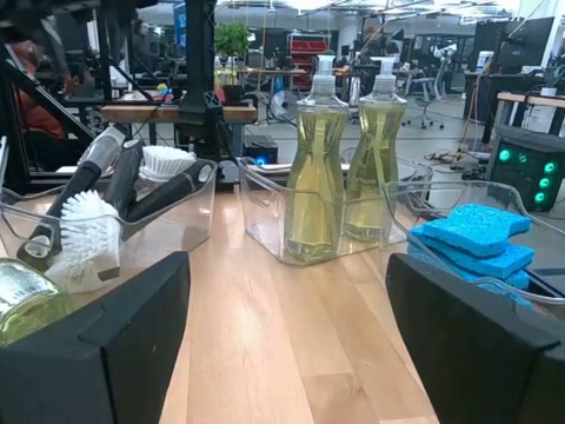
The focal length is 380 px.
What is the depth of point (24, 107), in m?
0.720
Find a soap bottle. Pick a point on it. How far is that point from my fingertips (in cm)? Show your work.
Where the fingertips would meet: at (289, 278), depth ~ 10.9 cm
Soap bottle: at (373, 170), depth ~ 52.2 cm
Forward = object depth - fingertip depth = 52.2 - 10.9 = 41.3 cm
Right of the fingertips ~ 15.5 cm
Down from the fingertips ~ -7.7 cm
Straight-line distance = sqrt(forward**2 + right**2 + down**2) = sqrt(41.3**2 + 15.5**2 + (-7.7)**2) = 44.8 cm
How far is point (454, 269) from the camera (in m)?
0.380
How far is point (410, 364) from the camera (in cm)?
34.7
